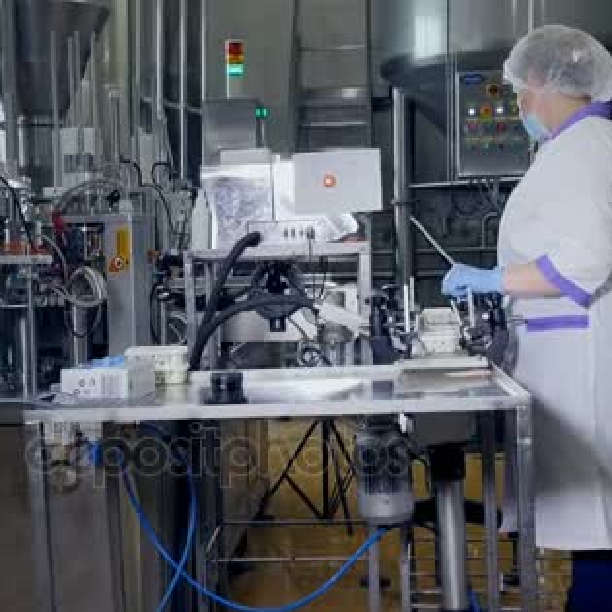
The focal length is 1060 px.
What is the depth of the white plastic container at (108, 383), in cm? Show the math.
Endpoints: (60, 387), (155, 378)
True size: about 15.8 cm
Size in pixels = sqrt((155 - 60)^2 + (387 - 378)^2) = 95 px
Distance from the camera = focal length * true size / size in pixels = 1060 * 15.8 / 95 = 176.3 cm
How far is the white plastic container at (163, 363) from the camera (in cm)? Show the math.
Endpoints: (124, 354), (188, 354)
True size: about 11.9 cm
Size in pixels = 188 - 124 = 64 px
Distance from the camera = focal length * true size / size in pixels = 1060 * 11.9 / 64 = 197.1 cm
